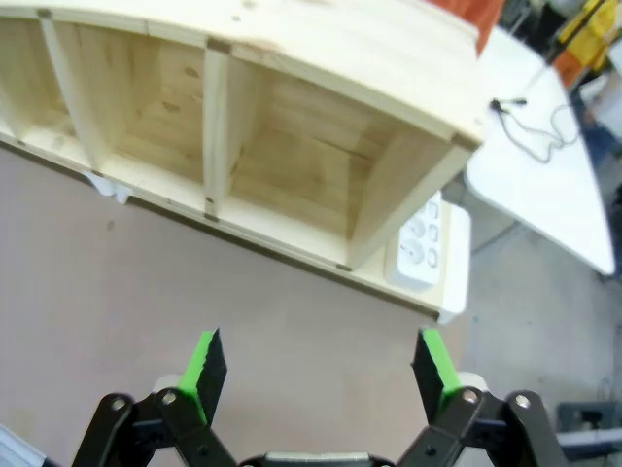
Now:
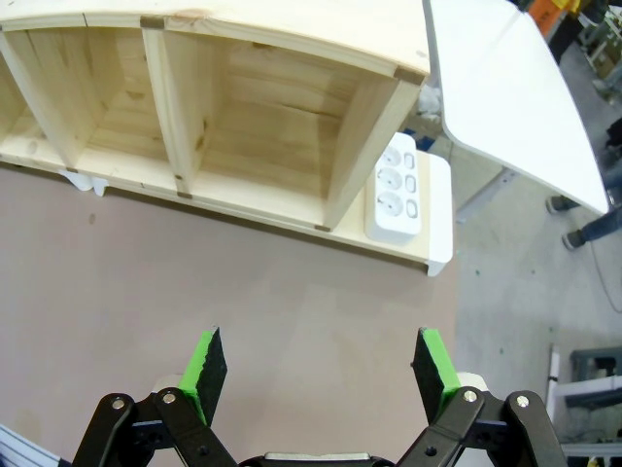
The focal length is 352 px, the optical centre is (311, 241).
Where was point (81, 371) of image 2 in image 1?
[82, 377]
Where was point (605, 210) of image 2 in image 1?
[610, 271]
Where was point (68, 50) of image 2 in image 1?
[113, 51]
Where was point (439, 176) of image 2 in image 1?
[459, 228]
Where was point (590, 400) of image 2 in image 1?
[572, 451]
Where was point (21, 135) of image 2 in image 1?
[48, 128]
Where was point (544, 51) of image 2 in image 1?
[566, 107]
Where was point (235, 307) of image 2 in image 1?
[248, 335]
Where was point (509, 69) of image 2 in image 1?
[532, 124]
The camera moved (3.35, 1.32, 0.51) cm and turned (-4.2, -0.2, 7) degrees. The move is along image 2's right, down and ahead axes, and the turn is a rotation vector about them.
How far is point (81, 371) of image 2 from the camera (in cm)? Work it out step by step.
Same point in image 1: (82, 377)
Lens distortion: too large to triangulate
Depth ≈ 38.6 cm
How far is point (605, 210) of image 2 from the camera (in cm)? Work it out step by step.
Same point in image 1: (610, 271)
Lens distortion: too large to triangulate
Depth ≈ 76.5 cm
